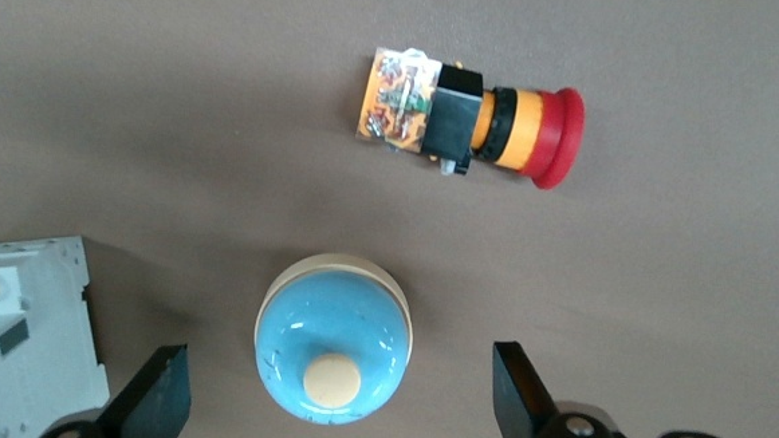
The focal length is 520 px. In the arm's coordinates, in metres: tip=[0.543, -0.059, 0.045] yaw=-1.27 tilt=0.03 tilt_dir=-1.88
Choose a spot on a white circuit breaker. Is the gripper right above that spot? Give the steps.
White circuit breaker: pixel (20, 369)
Spot straight below the gripper: (341, 325)
Error right in the picture ≈ -0.103 m
Error up in the picture ≈ -0.006 m
Picture right, in the arm's axes = (cos(yaw), sin(yaw)) = (cos(-1.27), sin(-1.27)) = (0.296, -0.955)
Picture up, in the arm's axes = (-sin(yaw), cos(yaw)) = (0.955, 0.296)
Move = error right × picture right + error up × picture up = -0.103 × (0.296, -0.955) + (-0.006) × (0.955, 0.296) = (-0.036, 0.097) m
New position = tip + move = (0.543, -0.059) + (-0.036, 0.097) = (0.507, 0.038) m
Distance to move = √((-0.036)² + 0.097²) = 0.103 m
Lined up (within 0.02 m)? 0.103 ≥ 0.02, so no
